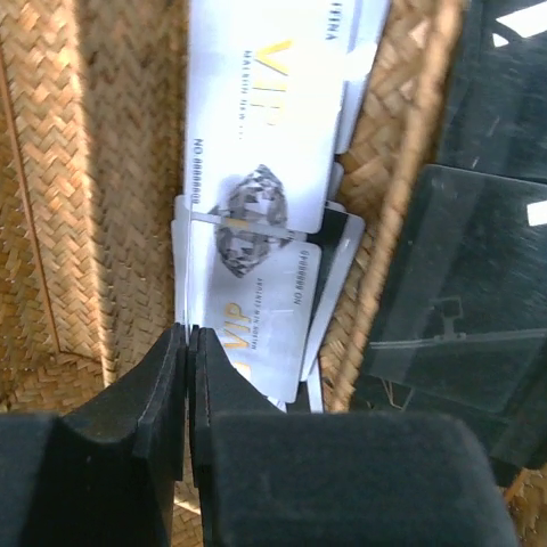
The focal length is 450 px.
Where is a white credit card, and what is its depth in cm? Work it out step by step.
Position in the image: (267, 74)
Edges: (186, 111), (338, 116)
Span in pixels = √((338 - 186)² + (116 - 111)²) = 152 px
Real span ≈ 5.4 cm
Depth = focal length × real span / span in pixels = 450 × 5.4 / 152 = 16.0 cm
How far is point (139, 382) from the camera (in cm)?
9.4
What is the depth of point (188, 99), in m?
0.16
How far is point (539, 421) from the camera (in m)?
0.16
